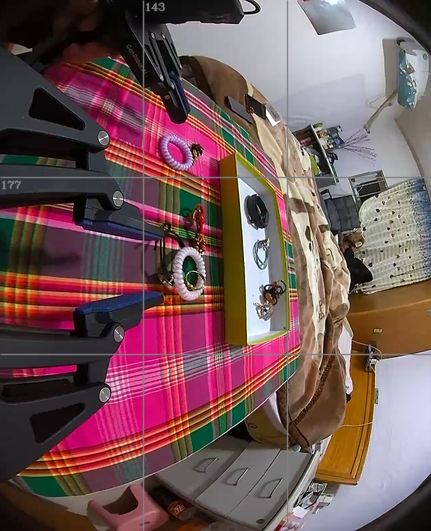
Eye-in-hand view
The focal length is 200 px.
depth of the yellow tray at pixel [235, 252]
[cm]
25.6
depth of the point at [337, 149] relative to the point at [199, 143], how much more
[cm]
177.1
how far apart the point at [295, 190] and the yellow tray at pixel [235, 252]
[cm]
75.6
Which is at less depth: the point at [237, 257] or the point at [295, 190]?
point at [237, 257]
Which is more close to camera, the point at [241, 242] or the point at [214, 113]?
point at [241, 242]
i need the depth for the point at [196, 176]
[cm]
25.8
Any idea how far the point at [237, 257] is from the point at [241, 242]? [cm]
1.9
